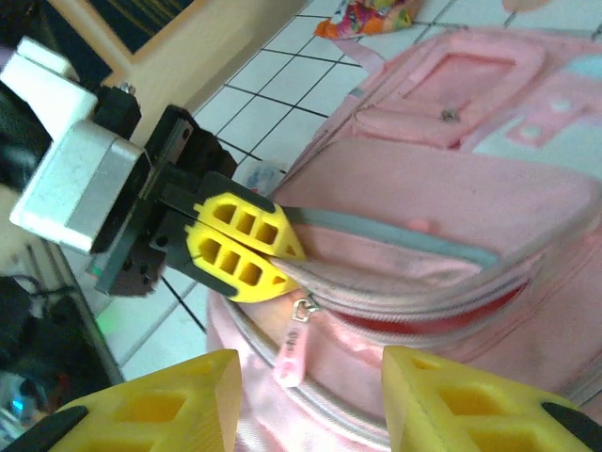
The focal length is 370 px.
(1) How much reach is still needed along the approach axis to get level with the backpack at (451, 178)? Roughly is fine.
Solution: About 15 centimeters
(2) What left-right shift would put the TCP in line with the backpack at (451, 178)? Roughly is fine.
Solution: Right 9 centimeters
